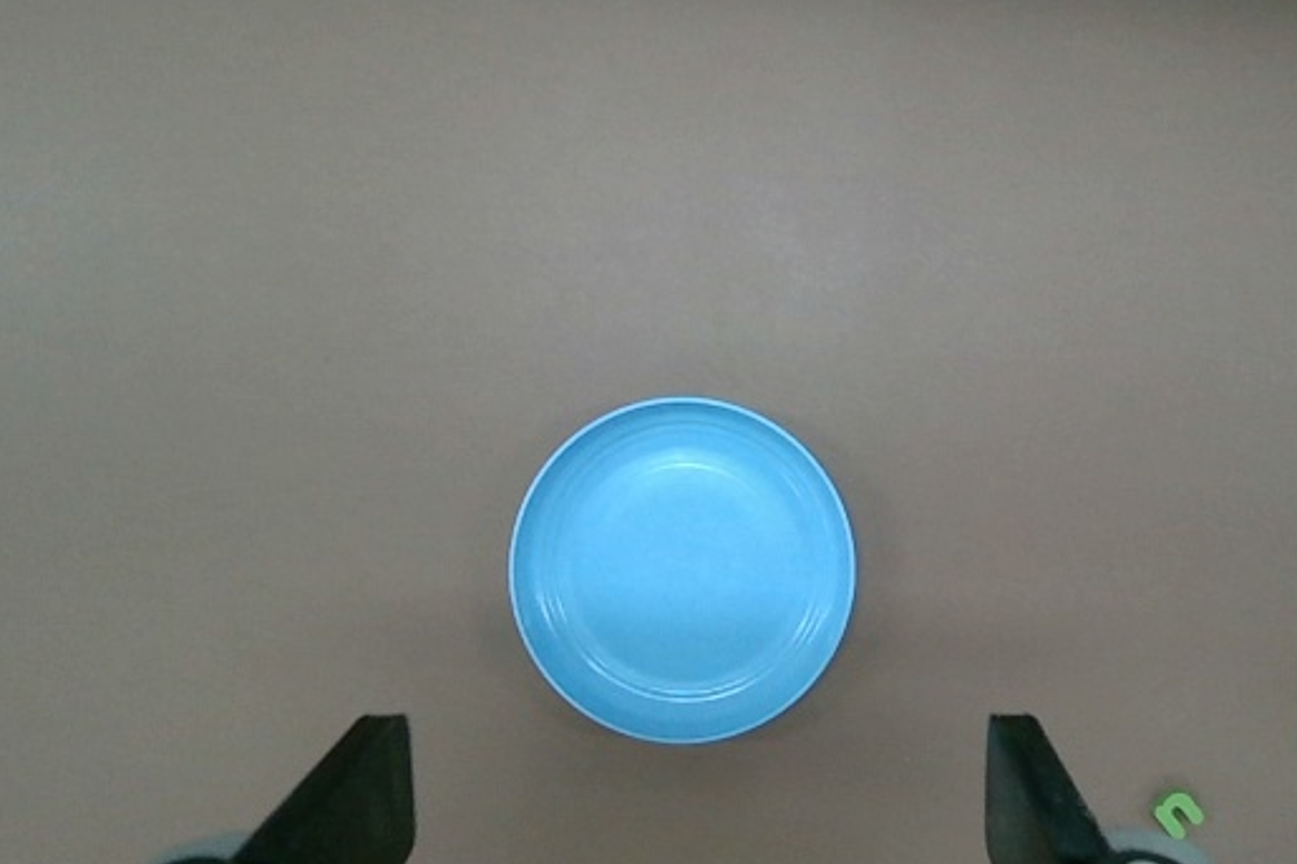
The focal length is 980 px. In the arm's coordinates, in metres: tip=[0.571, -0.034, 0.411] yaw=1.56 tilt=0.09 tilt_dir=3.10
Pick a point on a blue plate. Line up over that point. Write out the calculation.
Blue plate: at (678, 570)
Where the gripper would land: (746, 476)
Gap right in the image ≈ -0.040 m
Gap up in the image ≈ -0.054 m
Image right, in the arm's axes = (cos(yaw), sin(yaw)) = (cos(1.56), sin(1.56)) = (0.011, 1.000)
Image up, in the arm's axes = (-sin(yaw), cos(yaw)) = (-1.000, 0.011)
Move = gap right × image right + gap up × image up = -0.040 × (0.011, 1.000) + (-0.054) × (-1.000, 0.011) = (0.054, -0.041) m
Goal = tip + move = (0.571, -0.034) + (0.054, -0.041) = (0.625, -0.075) m
Distance to move = √(0.054² + (-0.041)²) = 0.068 m
Lined up already (within 0.02 m)? 0.068 ≥ 0.02, so no
